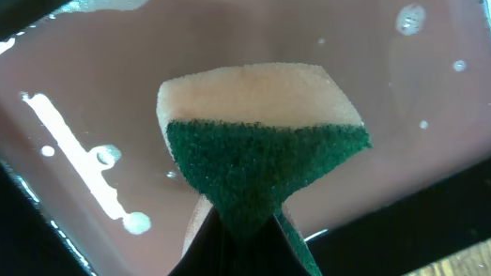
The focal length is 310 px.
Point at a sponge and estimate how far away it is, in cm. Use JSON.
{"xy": [262, 125], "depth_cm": 7.8}
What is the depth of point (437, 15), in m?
0.147
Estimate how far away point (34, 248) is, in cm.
15.2
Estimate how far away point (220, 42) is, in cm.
14.5
